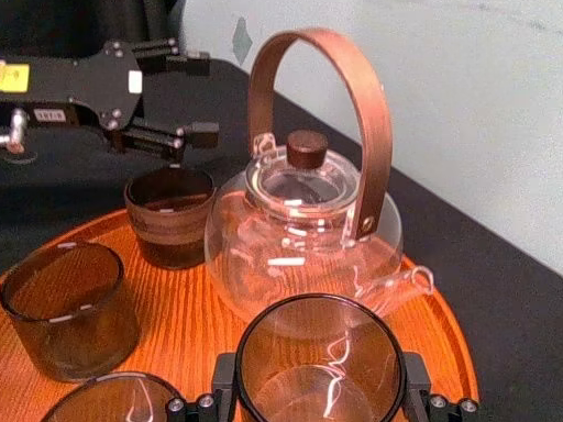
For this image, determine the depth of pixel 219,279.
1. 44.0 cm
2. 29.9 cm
2. 29.9 cm
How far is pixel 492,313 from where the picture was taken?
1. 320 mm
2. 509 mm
1. 320 mm
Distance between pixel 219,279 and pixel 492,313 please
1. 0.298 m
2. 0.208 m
2. 0.208 m
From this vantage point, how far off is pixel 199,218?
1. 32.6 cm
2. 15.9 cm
1. 32.6 cm
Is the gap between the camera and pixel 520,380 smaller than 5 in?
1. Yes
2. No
2. No
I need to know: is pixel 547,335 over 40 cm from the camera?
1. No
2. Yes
1. No
